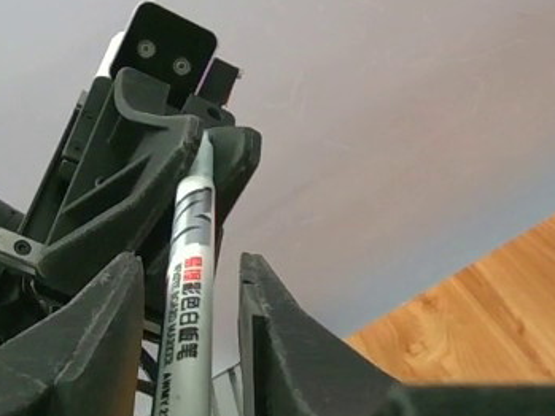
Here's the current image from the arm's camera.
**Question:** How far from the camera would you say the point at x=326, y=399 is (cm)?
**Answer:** about 7.1 cm

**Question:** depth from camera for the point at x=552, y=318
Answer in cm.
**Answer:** about 64.2 cm

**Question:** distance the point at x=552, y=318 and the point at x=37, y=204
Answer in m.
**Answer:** about 0.525 m

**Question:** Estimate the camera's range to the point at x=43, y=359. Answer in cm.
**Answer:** about 8.7 cm

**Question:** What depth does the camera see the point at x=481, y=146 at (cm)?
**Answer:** about 74.8 cm

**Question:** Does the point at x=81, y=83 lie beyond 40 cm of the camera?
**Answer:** yep

